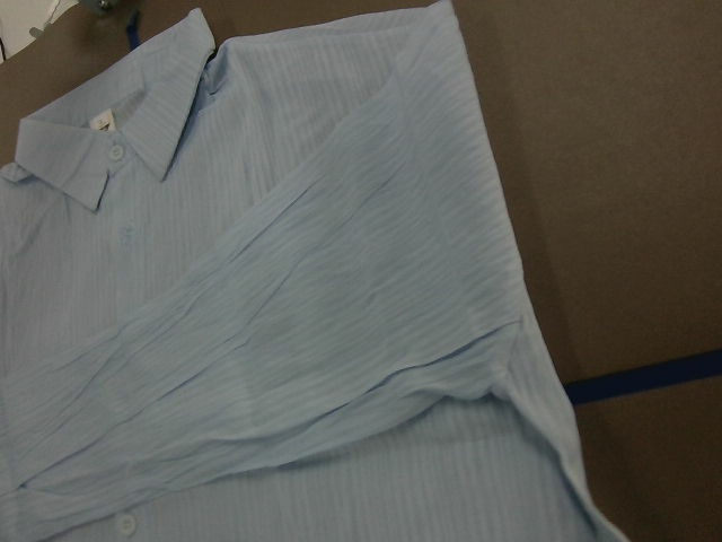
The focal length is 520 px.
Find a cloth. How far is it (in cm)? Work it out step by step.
Location: (260, 273)
Edge pixels: (310, 27), (311, 482)
Size in pixels = sqrt((311 - 310)^2 + (482 - 27)^2) = 455 px
True size ≈ 28.1 cm
Distance = focal length * true size / size in pixels = 520 * 28.1 / 455 = 32.1 cm
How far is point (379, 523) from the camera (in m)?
0.255
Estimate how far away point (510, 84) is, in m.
0.278
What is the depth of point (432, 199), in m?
0.273
